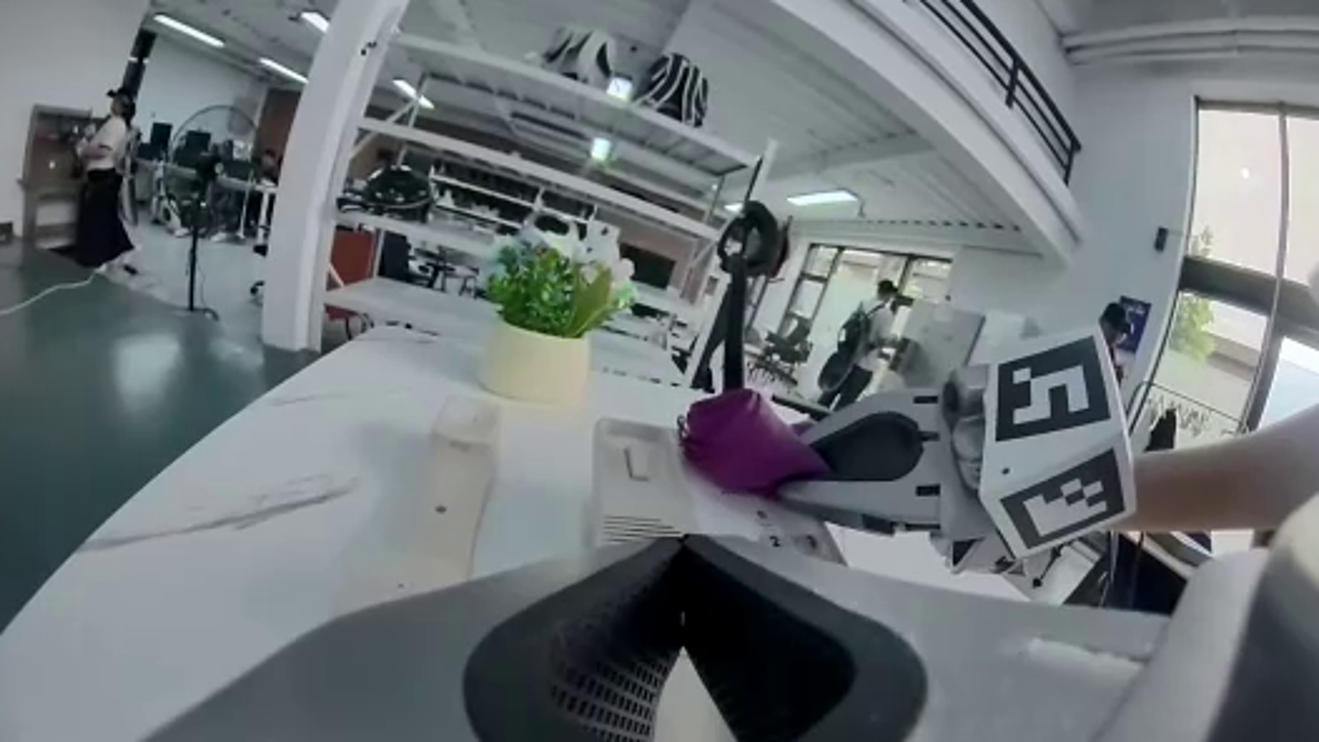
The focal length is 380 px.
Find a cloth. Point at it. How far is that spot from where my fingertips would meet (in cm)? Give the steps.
Where the fingertips would meet: pixel (705, 517), depth ≈ 11.0 cm
Cloth: pixel (746, 442), depth ≈ 22.9 cm
Forward = object depth - fingertip depth = 22.9 - 11.0 = 11.9 cm
Right of the fingertips ≈ 3.3 cm
Down from the fingertips ≈ 0.8 cm
Straight-line distance = √(forward² + right² + down²) = √(11.9² + 3.3² + 0.8²) = 12.4 cm
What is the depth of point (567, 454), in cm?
32.9
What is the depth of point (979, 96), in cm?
178.0
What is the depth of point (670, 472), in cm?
24.0
